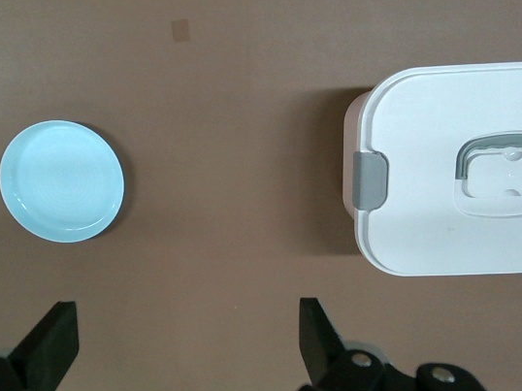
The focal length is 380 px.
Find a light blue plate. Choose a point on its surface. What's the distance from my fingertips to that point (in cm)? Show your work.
Where the fingertips would meet: pixel (190, 307), depth ≈ 16.4 cm
Light blue plate: pixel (61, 175), depth ≈ 56.5 cm
Forward = object depth - fingertip depth = 56.5 - 16.4 = 40.1 cm
Right of the fingertips ≈ -22.0 cm
Down from the fingertips ≈ -4.7 cm
Distance = √(forward² + right² + down²) = √(40.1² + (-22.0)² + (-4.7)²) = 46.0 cm
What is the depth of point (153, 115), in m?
0.551
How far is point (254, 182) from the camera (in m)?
0.568
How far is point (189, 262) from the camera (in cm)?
59.2
